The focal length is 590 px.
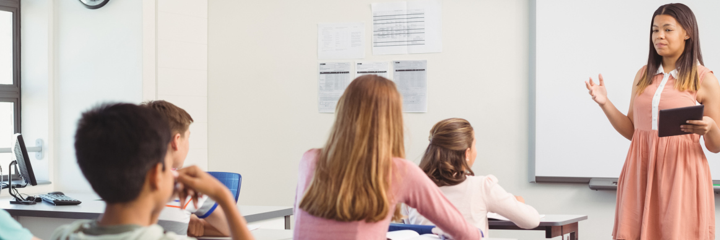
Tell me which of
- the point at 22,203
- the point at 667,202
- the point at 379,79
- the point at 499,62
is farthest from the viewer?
the point at 499,62

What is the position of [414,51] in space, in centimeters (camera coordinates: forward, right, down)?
(378, 35, -44)

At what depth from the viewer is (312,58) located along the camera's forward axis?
4026 mm

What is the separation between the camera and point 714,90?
2.17 meters

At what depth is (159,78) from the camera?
3855mm

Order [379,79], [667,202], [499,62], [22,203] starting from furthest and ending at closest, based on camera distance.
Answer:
[499,62] → [22,203] → [667,202] → [379,79]

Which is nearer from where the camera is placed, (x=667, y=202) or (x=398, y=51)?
(x=667, y=202)

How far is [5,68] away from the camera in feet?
13.4

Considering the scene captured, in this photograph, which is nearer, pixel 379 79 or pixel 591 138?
pixel 379 79

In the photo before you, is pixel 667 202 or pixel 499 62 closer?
pixel 667 202

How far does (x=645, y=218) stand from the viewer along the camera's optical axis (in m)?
2.19

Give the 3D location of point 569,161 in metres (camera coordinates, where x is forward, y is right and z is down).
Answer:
(3.49, 1.25, 0.25)

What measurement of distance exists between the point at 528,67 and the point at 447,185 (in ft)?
5.84

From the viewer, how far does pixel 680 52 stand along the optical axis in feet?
7.31

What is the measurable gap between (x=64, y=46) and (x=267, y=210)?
220 cm

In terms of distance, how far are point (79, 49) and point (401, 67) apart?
218 cm

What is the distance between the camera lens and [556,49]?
348 centimetres

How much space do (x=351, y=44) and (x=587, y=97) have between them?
4.97 ft

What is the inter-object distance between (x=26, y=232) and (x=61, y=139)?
9.40ft

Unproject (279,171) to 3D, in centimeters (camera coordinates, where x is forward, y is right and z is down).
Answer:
(414, -56, 36)

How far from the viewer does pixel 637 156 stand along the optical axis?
2.27 meters

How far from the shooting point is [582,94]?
11.3 feet

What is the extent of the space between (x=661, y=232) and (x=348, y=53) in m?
2.29
